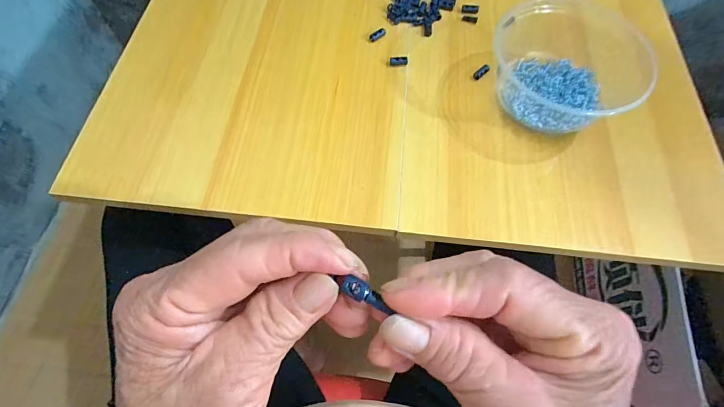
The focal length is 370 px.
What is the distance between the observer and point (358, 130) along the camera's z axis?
34.9 centimetres

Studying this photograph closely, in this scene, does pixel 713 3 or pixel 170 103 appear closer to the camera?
pixel 170 103

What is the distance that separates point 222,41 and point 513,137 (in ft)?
1.034

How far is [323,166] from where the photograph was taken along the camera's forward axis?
0.331 meters

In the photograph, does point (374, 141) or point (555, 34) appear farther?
point (555, 34)

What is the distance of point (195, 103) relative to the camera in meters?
0.354

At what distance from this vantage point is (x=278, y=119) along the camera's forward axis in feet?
1.151

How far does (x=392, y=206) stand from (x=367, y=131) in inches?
3.22

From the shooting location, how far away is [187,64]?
1.223 ft

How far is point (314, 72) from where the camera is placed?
14.89 inches

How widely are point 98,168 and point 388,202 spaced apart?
255 mm

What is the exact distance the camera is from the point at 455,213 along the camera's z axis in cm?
31.4

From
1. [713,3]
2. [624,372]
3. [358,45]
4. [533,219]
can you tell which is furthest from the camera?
[713,3]

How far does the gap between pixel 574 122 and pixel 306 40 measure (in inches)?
11.04

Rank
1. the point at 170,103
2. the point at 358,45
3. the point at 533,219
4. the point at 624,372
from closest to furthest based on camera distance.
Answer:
the point at 624,372, the point at 533,219, the point at 170,103, the point at 358,45

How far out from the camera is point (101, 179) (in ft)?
1.041

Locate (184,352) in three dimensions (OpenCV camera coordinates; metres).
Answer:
(-0.063, 0.053, 0.130)

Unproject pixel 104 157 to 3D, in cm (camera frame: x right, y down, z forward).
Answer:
(-22.8, -4.0, 32.5)

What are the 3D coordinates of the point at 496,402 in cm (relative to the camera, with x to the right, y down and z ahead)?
(4.5, 6.7, 12.3)

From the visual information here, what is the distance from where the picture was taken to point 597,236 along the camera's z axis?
1.003 feet

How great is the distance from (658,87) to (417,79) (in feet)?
0.802

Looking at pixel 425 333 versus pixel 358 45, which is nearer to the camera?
pixel 425 333

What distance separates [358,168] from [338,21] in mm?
193
